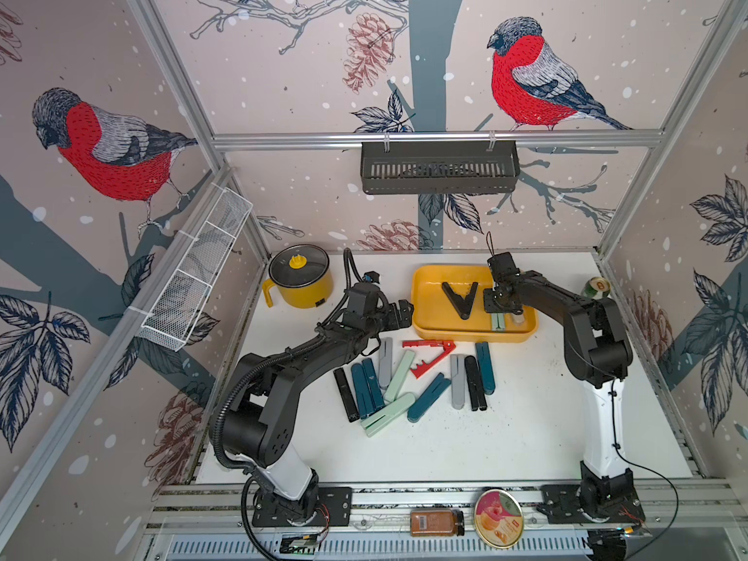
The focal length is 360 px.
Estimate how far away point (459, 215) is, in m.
1.180
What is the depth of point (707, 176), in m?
0.741
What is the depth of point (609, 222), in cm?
118.6
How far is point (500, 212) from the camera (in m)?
1.165
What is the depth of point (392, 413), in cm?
85.6
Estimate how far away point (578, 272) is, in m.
1.193
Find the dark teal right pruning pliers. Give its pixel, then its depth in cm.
(484, 358), 95.1 cm
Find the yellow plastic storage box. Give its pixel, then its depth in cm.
(434, 319), 105.4 cm
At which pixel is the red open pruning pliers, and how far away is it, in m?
(423, 368), 0.939 m
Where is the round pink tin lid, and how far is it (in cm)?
(499, 513), 70.6 cm
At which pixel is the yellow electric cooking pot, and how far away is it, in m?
(301, 274), 1.018 m
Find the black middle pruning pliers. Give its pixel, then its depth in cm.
(477, 396), 88.7 cm
